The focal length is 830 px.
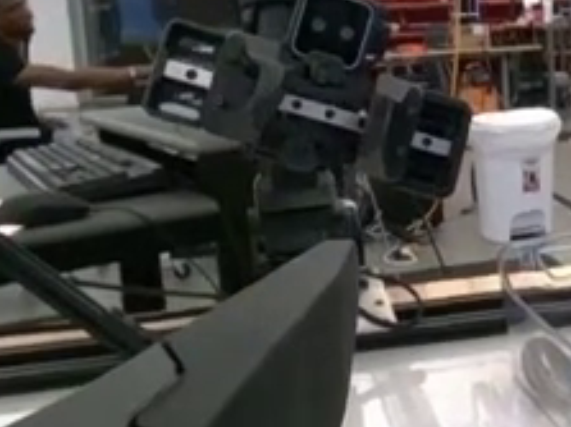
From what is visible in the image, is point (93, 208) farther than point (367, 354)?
Yes

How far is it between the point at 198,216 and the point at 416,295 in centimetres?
37.6

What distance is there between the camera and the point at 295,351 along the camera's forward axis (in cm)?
8.0

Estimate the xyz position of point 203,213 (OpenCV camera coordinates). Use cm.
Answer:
(-10.1, -0.2, 112.9)

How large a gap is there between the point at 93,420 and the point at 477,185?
12.119 ft

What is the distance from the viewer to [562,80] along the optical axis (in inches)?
215.15

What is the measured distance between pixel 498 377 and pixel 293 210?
22.0 centimetres

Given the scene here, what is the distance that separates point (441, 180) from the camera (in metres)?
0.50

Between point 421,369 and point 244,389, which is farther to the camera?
point 421,369

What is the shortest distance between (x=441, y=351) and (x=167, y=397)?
2.327 feet

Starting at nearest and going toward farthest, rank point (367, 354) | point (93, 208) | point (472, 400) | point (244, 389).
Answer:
1. point (244, 389)
2. point (472, 400)
3. point (367, 354)
4. point (93, 208)

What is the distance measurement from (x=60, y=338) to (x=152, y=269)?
0.28 meters

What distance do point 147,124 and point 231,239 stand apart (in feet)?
1.33

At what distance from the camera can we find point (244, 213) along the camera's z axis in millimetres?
1065

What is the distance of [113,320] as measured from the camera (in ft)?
2.58

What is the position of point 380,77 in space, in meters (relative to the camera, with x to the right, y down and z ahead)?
(0.055, -0.078, 0.473)

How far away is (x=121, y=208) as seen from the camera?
1171mm

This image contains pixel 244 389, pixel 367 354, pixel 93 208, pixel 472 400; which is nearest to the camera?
pixel 244 389

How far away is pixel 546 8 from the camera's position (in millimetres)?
5277

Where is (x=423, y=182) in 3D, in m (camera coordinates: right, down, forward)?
(0.085, -0.018, 0.499)

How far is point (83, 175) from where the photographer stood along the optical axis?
1.25 metres

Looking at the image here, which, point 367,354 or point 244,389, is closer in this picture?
point 244,389

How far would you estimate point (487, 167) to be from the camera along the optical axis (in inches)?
141.09
